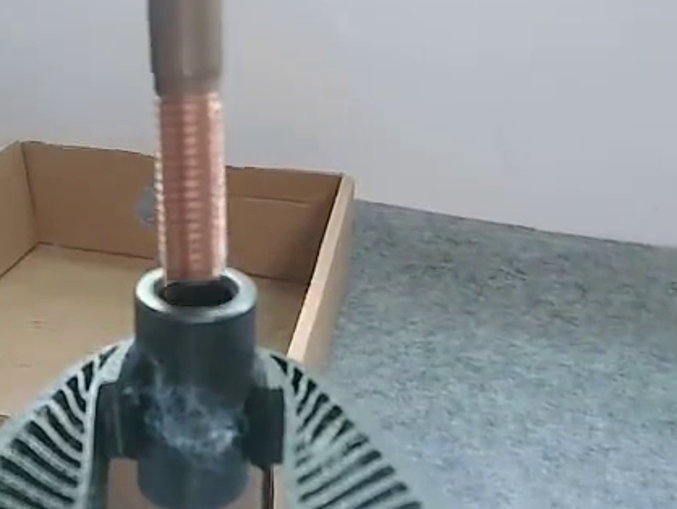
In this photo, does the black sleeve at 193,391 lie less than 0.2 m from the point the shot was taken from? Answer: Yes
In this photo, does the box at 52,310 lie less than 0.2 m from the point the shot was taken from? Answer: No
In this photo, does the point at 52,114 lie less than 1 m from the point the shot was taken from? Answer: Yes
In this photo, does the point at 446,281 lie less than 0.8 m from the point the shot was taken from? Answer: Yes
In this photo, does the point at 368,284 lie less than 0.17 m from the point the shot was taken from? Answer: No
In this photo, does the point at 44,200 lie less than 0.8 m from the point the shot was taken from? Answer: Yes
